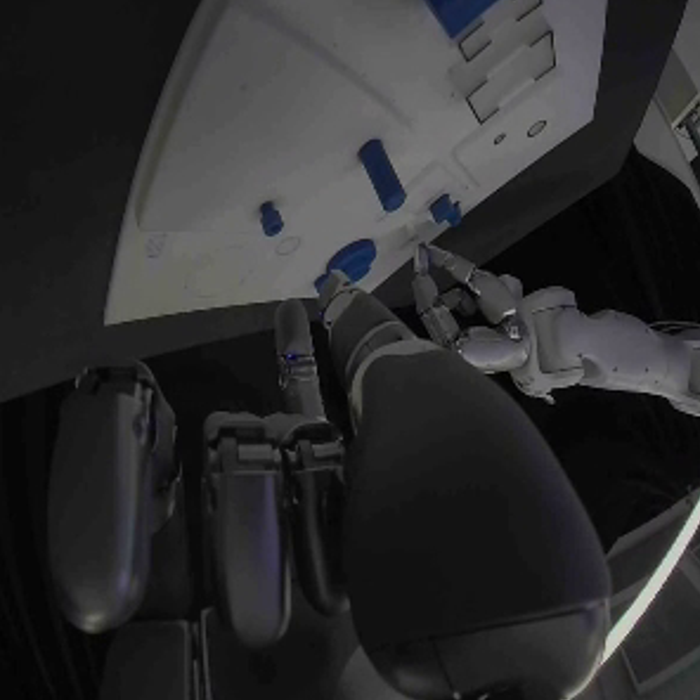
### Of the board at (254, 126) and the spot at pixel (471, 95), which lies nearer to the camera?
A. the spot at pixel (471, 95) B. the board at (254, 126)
B.

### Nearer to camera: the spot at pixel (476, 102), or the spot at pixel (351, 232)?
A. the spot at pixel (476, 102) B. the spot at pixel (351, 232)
A.

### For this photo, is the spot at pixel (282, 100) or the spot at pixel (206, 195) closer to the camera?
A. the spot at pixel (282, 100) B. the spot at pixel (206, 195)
A.

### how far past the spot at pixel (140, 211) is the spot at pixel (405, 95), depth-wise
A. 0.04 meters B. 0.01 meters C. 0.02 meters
A.

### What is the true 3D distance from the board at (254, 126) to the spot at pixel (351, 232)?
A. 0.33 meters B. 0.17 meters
B.

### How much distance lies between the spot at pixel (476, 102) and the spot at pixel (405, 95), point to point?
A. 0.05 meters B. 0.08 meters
A.

